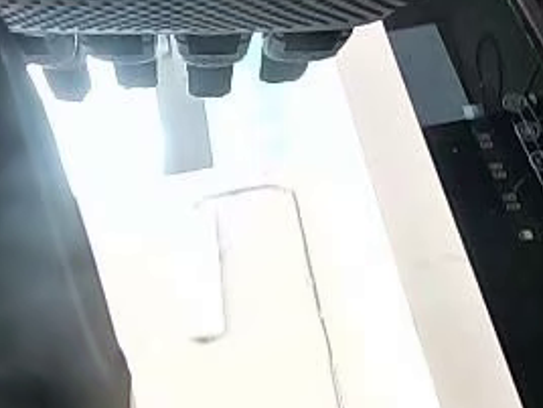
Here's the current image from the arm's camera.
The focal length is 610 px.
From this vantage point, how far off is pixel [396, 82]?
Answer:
About 0.422 m.
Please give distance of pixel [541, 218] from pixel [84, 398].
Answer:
About 0.390 m.
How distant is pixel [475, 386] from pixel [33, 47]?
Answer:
About 0.284 m.
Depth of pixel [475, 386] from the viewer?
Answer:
About 0.326 m.
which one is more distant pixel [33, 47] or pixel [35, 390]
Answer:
Pixel [33, 47].
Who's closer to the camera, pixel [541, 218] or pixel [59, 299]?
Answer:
Pixel [59, 299].
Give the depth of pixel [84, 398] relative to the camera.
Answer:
About 0.064 m.
